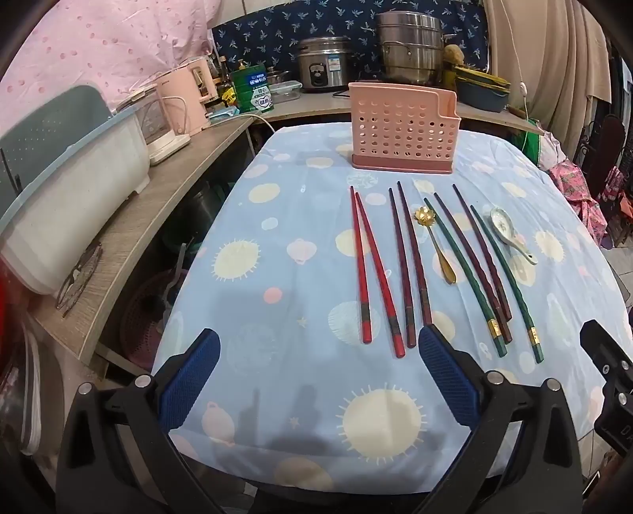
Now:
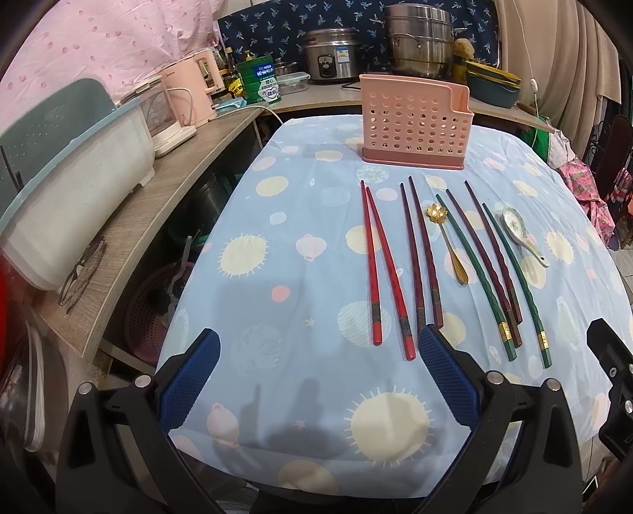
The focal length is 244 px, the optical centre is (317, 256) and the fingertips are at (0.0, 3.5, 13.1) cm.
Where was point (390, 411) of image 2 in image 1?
[383, 408]
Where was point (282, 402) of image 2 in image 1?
[279, 399]
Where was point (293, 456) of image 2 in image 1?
[288, 454]
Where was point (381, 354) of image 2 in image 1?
[372, 352]
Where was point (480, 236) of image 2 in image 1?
[467, 237]
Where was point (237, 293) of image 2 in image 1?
[231, 296]
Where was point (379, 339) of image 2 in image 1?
[369, 337]
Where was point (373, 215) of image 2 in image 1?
[362, 219]
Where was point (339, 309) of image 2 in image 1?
[330, 309]
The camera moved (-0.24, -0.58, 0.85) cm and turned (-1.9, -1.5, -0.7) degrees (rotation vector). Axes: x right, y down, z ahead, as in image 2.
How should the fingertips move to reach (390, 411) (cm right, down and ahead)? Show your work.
Match in image 1: (383, 408)
Lens distortion: too large to triangulate
Depth by eye: about 15.8 cm
Right of the camera: about 5.8 cm
Down from the camera: about 12.3 cm
Offset = (right, down, depth) - fingertips = (5.8, 12.3, 15.8) - (0.0, 3.5, 13.1) = (5.8, 8.8, 2.7) cm
If I closed now, would that point be between the fingertips? no
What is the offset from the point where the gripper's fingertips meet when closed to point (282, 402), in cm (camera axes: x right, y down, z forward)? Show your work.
Match in image 1: (279, 399)
Lens distortion: large, but it has little effect on this depth
Without the rotation = (279, 399) rotated by (1.9, 1.5, 0.7) degrees = (285, 387)
Parallax in y = 387 - 402 = -15 px
Pixels from centre = 387 - 256 = 131 px
Depth = (focal length * move down - pixels from centre * move ahead) / parallax = (244 * (-0.58) - 131 * 0.85) / (-15) = (-141.52 - 111.35) / (-15) = -252.87 / (-15) = 16.9 cm
Right of the camera: about -2.8 cm
Down from the camera: about 11.7 cm
Offset = (right, down, depth) - fingertips = (-2.8, 11.7, 16.9) - (0.0, 3.5, 13.1) = (-2.8, 8.2, 3.8) cm
If I closed now, would that point be between the fingertips? no
